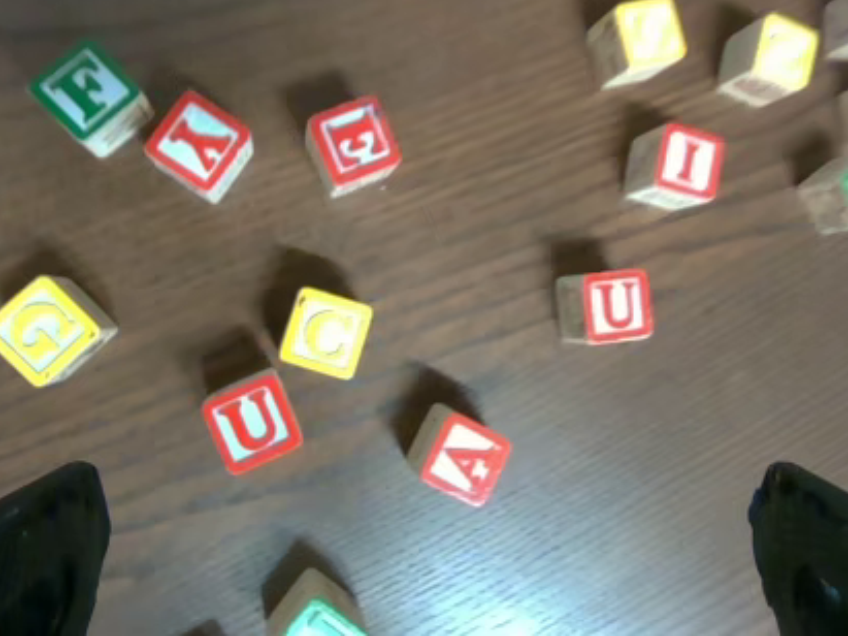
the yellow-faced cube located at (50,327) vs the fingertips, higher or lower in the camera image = Higher
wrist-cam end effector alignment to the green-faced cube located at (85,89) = Left by 12.7 cm, then up by 2.1 cm
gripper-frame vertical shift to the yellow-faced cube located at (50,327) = Down by 5.5 cm
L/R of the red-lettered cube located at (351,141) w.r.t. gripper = Left
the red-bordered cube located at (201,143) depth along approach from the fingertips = 18.2 cm
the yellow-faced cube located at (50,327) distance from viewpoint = 24.3 cm
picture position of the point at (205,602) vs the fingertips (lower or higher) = Lower
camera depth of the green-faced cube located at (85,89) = 25.2 cm
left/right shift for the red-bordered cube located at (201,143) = Left by 8.6 cm
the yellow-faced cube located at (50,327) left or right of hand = Left
